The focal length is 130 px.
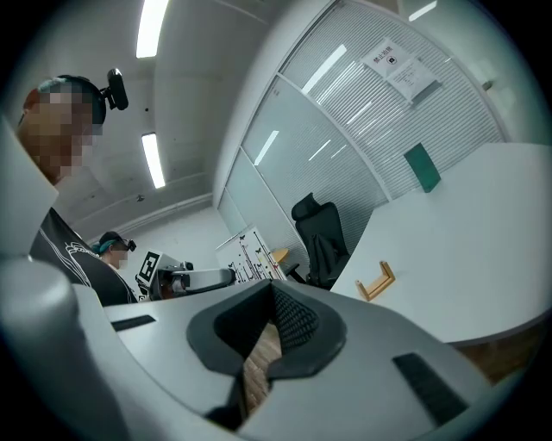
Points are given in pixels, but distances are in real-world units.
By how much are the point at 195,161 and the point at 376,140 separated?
145.89 inches

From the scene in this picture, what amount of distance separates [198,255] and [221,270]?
343.4 centimetres

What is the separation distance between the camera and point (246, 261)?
20.6cm

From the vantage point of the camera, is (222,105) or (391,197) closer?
(391,197)

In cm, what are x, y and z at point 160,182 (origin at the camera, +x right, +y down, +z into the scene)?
(-213.6, -67.3, 196.8)

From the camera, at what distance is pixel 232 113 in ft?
5.430

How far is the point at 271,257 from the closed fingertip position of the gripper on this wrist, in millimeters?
95

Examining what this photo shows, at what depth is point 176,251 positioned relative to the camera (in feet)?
9.112

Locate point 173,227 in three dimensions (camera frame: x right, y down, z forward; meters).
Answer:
(-2.654, 0.271, 2.965)

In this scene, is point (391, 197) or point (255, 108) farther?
point (255, 108)

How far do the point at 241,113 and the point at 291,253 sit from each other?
7.150 ft

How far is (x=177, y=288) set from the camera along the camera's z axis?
0.170 meters

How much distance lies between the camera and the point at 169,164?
8.395ft

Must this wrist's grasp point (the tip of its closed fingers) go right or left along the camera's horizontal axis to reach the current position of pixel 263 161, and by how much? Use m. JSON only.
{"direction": "left", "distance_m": 0.129}

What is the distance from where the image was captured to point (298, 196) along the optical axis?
57.53 inches

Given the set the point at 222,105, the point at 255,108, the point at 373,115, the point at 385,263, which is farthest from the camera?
the point at 222,105

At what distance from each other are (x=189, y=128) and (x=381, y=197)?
3.366m

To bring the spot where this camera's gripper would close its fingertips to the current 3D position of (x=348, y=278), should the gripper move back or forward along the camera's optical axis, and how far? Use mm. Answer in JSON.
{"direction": "forward", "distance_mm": 314}

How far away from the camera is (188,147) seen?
2.502 m

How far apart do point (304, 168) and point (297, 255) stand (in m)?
1.197

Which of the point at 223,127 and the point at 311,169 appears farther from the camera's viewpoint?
the point at 223,127

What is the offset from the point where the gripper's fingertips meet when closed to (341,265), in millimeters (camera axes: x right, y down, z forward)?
(410, 236, 599)

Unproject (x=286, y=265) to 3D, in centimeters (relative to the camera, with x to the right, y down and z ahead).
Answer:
(21.9, 81.6, 212.5)

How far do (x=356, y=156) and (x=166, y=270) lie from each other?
4.099 ft

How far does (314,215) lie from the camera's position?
1152mm

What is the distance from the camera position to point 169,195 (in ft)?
9.893

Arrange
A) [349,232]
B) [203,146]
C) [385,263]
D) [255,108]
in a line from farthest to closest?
[203,146] > [255,108] > [349,232] > [385,263]
